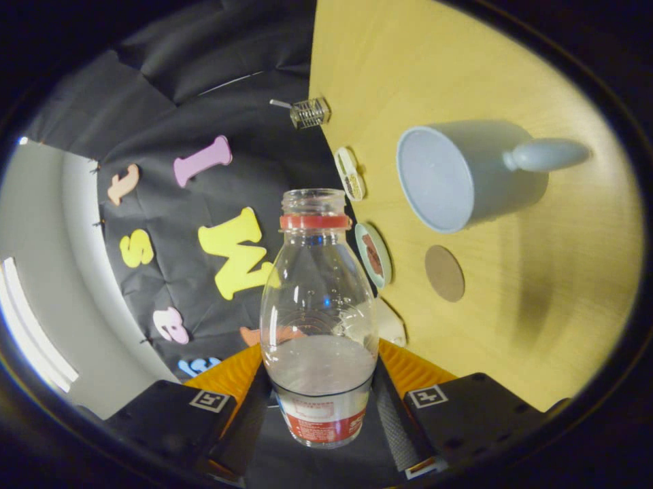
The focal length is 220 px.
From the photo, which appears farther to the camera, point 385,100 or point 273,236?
point 273,236

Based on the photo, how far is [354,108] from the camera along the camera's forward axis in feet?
1.318

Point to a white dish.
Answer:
[350,174]

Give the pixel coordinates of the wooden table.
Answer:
(522, 326)

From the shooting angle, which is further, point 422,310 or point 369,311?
point 422,310

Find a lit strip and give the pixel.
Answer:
(32, 319)

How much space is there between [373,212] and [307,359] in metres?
0.575

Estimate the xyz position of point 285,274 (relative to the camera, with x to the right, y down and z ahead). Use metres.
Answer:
(-0.018, 0.015, 0.096)

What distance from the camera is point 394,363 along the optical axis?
0.319ft

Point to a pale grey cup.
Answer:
[461,177]

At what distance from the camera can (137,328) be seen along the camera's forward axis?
0.889 metres

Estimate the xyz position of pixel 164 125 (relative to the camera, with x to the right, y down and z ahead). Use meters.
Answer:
(-0.774, -0.683, 0.702)

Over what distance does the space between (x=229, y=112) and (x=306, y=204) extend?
3.149 feet

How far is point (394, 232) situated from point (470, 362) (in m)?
0.378

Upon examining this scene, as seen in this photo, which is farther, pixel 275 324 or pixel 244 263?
pixel 244 263

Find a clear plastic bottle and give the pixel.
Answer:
(319, 305)

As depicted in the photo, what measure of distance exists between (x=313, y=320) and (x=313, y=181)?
0.734 meters

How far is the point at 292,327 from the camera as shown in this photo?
0.090 m

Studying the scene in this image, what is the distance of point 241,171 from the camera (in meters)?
0.758

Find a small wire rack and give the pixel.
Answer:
[309, 112]

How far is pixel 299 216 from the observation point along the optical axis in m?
0.097

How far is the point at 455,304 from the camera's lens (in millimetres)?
326

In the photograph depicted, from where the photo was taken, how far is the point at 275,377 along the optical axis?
89 mm
